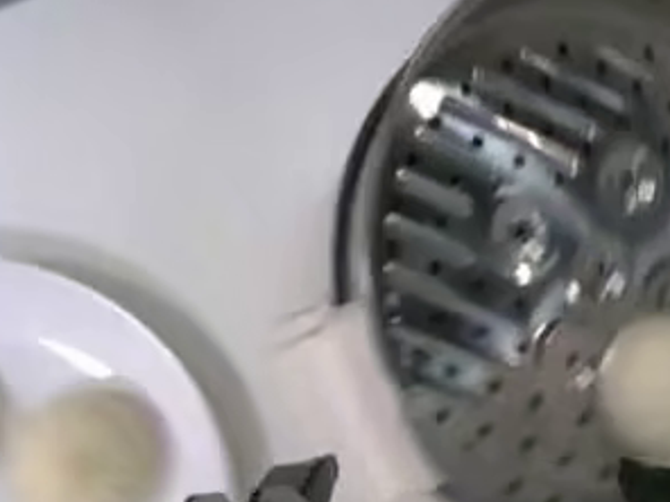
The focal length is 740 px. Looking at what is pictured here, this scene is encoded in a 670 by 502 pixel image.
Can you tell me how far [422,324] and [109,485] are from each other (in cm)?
20.7

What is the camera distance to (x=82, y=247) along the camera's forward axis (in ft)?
1.601

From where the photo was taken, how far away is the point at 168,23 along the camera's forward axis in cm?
51.1

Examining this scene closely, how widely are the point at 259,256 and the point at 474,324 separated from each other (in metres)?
0.183

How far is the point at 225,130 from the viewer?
51.0cm

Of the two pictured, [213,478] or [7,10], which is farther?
[7,10]

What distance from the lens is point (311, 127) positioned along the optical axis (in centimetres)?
51.8

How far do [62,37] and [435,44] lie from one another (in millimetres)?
282

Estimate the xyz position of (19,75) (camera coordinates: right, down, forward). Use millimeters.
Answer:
(-190, -106, 493)

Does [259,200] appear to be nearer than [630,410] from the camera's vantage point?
No

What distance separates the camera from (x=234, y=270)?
0.501m

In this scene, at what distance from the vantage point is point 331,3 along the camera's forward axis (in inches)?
20.88

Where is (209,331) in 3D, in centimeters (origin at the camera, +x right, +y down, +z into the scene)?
(-7.9, 5.3, 49.5)

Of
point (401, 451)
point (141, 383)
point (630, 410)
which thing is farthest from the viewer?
point (141, 383)

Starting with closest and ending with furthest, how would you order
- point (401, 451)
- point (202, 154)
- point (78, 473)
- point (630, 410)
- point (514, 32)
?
point (401, 451), point (630, 410), point (514, 32), point (78, 473), point (202, 154)

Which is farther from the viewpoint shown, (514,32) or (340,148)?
(340,148)

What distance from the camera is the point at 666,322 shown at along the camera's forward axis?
0.361 m

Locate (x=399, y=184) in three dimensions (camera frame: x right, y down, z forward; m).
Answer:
(0.033, -0.033, 0.368)

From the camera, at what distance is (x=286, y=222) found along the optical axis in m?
0.509

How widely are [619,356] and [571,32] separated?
0.577 ft

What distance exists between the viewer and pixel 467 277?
1.218 feet

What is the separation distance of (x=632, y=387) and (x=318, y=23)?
1.071ft

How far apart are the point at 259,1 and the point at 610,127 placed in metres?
0.258
